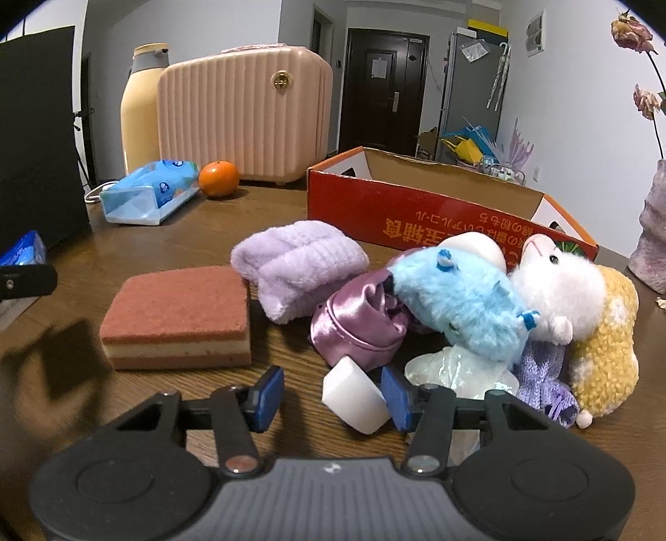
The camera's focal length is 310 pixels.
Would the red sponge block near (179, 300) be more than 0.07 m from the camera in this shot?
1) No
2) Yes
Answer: 2)
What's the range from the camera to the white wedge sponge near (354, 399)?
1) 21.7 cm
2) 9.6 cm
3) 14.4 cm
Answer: 3)
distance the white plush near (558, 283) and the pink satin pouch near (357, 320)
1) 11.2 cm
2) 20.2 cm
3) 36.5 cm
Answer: 1)
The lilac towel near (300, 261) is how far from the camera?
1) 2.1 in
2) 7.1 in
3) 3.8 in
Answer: 2)
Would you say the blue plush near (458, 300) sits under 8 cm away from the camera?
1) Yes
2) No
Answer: 2)
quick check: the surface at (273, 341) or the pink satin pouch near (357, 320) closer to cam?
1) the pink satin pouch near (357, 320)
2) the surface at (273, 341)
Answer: 1)
